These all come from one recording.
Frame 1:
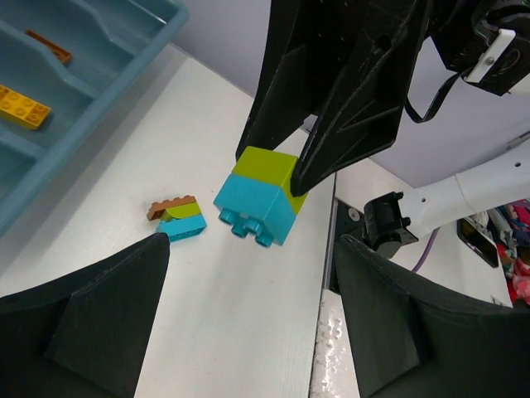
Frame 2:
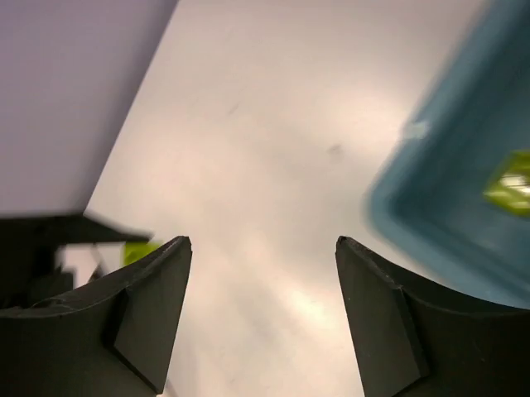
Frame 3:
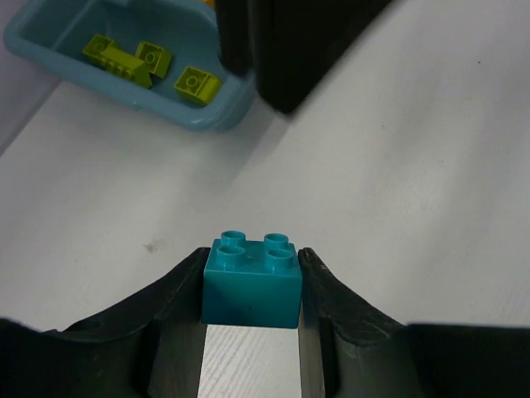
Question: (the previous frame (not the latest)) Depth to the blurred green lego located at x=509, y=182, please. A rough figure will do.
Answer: 0.27 meters

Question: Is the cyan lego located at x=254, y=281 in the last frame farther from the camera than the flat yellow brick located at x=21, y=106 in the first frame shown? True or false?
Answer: false

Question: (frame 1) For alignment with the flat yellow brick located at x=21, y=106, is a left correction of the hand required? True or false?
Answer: true

